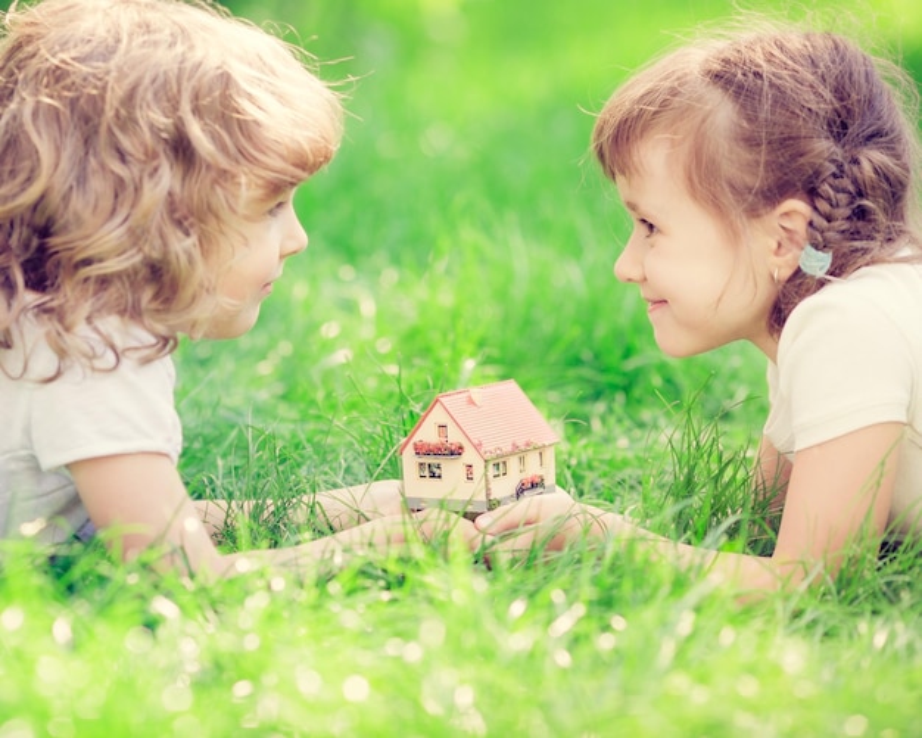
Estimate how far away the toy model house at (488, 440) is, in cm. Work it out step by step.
Edge pixels: (399, 448), (555, 448)
Physical size ≈ 28.1 cm
Size in the image = 555 − 399 = 156 px
Focal length ≈ 1360 px
Depth = focal length × physical size ÷ size in the image = 1360 × 28.1 ÷ 156 = 245.0 cm
